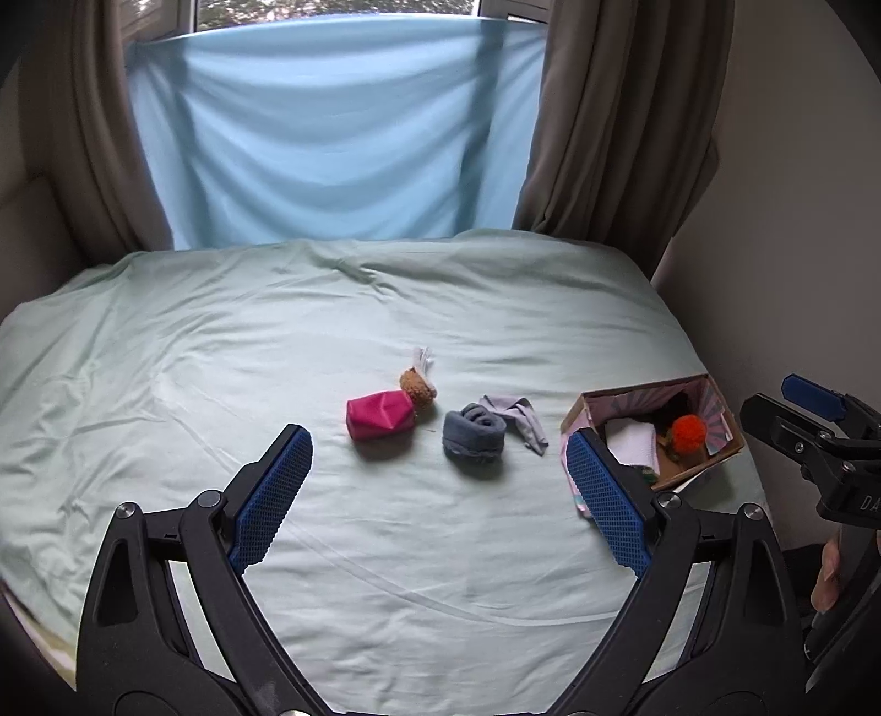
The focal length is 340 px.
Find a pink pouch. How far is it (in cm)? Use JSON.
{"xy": [380, 413], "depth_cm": 47.0}
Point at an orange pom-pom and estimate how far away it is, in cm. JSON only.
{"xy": [686, 431], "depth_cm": 46.3}
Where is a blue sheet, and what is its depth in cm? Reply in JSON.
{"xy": [341, 125], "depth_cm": 79.4}
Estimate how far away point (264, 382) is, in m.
0.530
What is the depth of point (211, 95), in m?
0.614
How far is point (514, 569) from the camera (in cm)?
37.5
